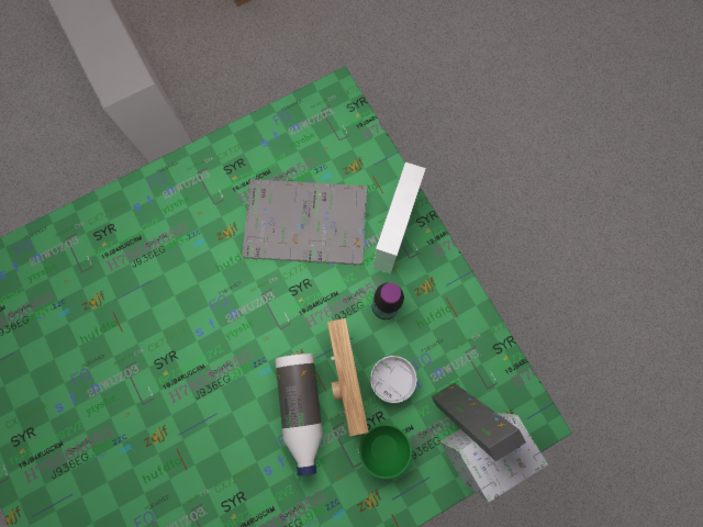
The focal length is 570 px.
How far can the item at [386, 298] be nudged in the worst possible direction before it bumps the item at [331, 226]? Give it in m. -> ~0.059 m.
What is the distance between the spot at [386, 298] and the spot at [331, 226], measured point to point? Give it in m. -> ~0.208 m.
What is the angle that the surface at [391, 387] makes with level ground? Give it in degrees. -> ~0 deg.
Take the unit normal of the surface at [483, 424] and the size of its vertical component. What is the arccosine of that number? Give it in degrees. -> ~74 deg.
